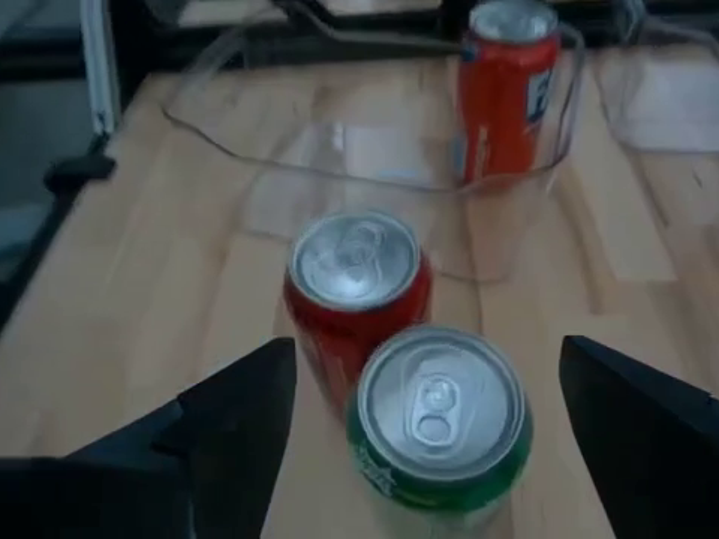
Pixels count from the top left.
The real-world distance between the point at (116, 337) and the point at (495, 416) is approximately 28.2 centimeters.
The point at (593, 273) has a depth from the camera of 33.4 centimeters.
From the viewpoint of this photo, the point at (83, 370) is 32.7 centimeters away.
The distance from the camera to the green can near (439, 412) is 15.7 centimeters.
